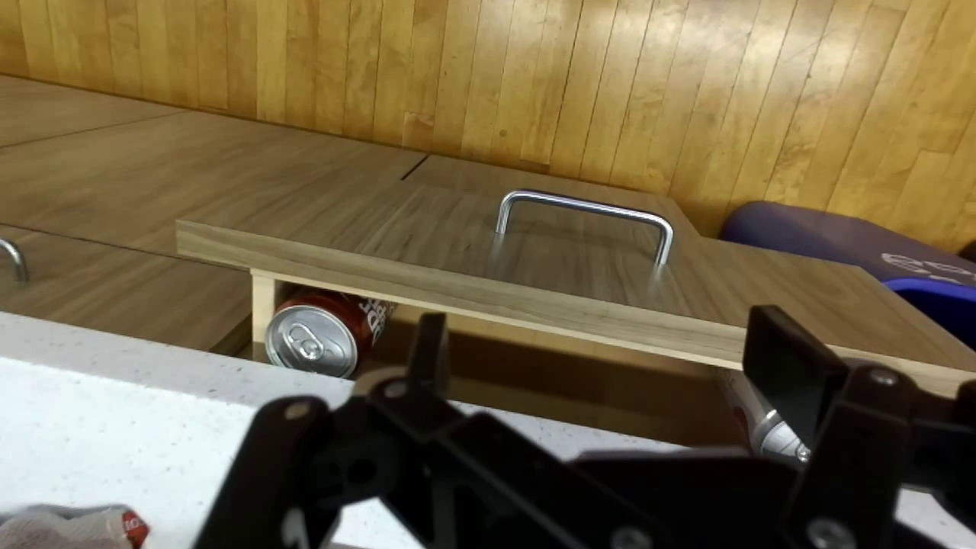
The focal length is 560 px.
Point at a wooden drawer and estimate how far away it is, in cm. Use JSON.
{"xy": [107, 288], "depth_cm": 40.0}
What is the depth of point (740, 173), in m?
1.025
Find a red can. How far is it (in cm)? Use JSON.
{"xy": [326, 325], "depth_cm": 30.5}
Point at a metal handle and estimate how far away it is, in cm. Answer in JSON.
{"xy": [21, 275], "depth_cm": 39.2}
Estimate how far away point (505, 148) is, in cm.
105.2
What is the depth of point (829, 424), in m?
0.096
